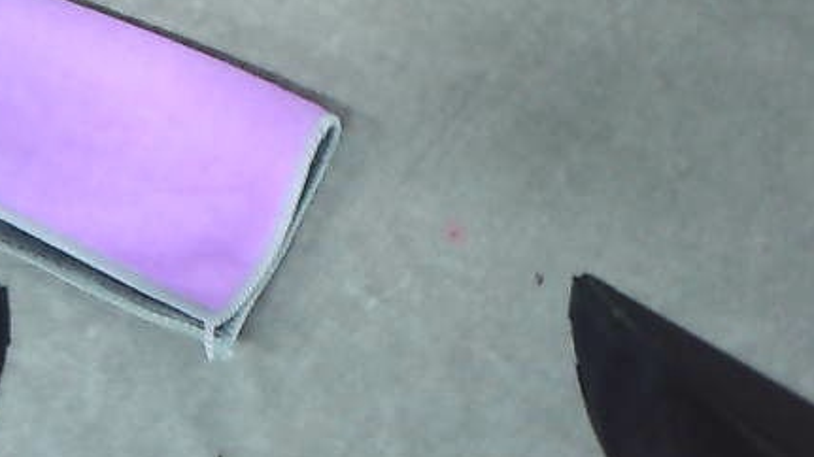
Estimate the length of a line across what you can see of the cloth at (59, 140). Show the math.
Physical span ≈ 11.7 cm
Opposite edges: (5, 252), (120, 18)
Apparent span = √((120 − 5)² + (252 − 18)²) = 261 px
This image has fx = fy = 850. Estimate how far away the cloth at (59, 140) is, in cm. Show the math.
Distance = focal length × physical span ÷ apparent span = 850 × 11.7 ÷ 261 = 38.1 cm
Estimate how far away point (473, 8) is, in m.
0.376
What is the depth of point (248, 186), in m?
0.363
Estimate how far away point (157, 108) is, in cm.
38.5
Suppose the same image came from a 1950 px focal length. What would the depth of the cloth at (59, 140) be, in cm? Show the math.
Distance = focal length × physical span ÷ apparent span = 1950 × 11.7 ÷ 261 = 87.4 cm
